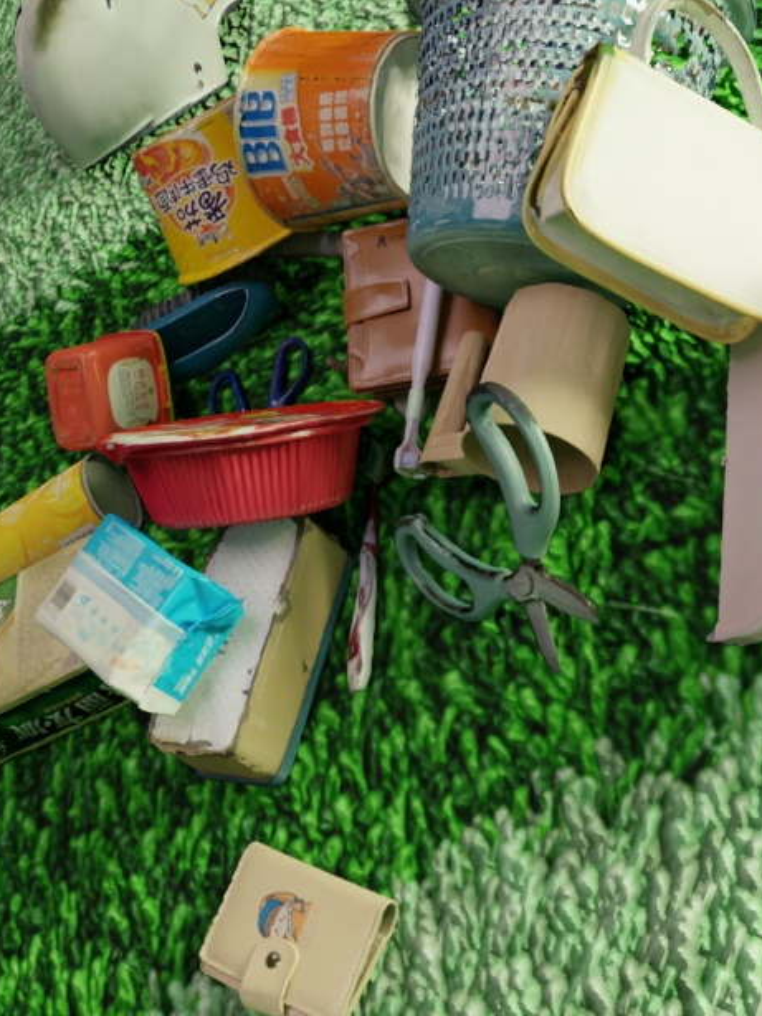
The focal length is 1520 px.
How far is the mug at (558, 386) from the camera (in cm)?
93.6
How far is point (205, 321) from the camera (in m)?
1.17
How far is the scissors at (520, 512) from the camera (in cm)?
87.7
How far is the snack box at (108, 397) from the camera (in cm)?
116.7
